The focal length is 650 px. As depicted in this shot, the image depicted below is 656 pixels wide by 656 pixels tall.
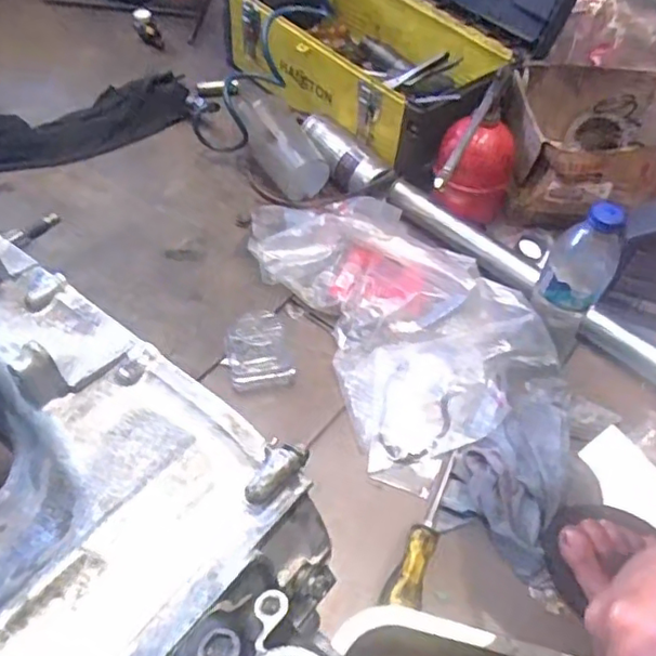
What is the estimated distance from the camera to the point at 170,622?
235 millimetres

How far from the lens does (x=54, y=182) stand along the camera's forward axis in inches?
36.40

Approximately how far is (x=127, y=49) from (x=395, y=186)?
0.65 m

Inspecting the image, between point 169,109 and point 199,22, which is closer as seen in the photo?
point 169,109

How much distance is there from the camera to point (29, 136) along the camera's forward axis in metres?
0.96

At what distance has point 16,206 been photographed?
89.9cm

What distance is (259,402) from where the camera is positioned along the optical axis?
2.285ft

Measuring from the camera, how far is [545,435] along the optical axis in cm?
62.2

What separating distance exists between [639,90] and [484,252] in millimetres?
363

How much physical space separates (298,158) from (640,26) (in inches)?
23.77

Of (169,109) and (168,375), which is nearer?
(168,375)

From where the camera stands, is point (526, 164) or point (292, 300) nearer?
point (292, 300)

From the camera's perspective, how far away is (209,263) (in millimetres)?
834

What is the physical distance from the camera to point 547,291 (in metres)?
0.65

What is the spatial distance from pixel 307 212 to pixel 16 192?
407 mm

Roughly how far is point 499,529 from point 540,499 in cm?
4.8

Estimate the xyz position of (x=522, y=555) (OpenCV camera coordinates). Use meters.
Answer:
(0.178, 0.209, 0.593)

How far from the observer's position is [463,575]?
60.8cm

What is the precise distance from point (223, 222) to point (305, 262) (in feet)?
0.56

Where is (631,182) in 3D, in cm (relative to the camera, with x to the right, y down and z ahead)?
(39.2, -18.8, 83.5)

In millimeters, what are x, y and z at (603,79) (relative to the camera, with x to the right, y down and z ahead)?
(394, -355, 925)

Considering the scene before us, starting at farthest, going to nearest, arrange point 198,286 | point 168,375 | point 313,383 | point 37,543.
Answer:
point 198,286, point 313,383, point 168,375, point 37,543

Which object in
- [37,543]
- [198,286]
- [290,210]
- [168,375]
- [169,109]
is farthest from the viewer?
[169,109]
